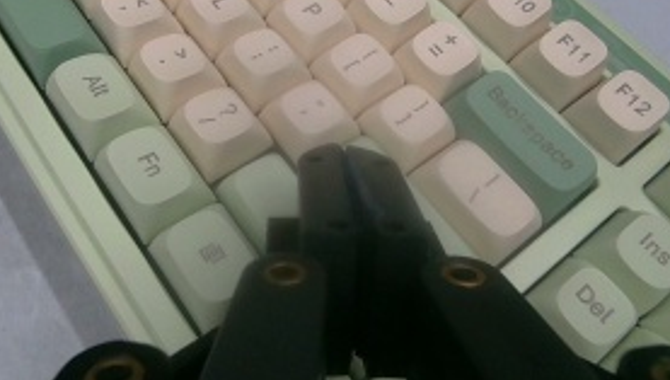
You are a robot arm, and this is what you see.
(1) please estimate depth for point column 131, row 35
[centimetres] Number only.
Solution: 12.0
(2) Between point column 177, row 231 and point column 32, row 243, what's closest to the camera?
Solution: point column 177, row 231
(3) Tell me if point column 180, row 211 is farther away than point column 516, row 39.
Solution: No.
(4) Tell me if point column 153, row 66 is nearer to the camera than 20 cm.
Solution: Yes.
(5) Q: distance between point column 516, row 39 and point column 153, row 66, in centimetres? Number only.
Solution: 9.1
(6) distance camera point column 557, row 194
[centimetres] Number only.
Solution: 12.0
(7) How far is point column 32, row 243 from point column 131, row 35, in centimetres? Number only.
Solution: 5.5
